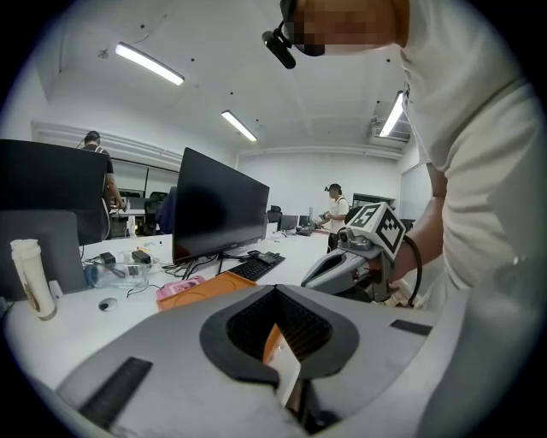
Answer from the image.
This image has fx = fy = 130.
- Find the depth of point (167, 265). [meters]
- 0.484 m, roughly.
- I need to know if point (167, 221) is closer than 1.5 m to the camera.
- yes
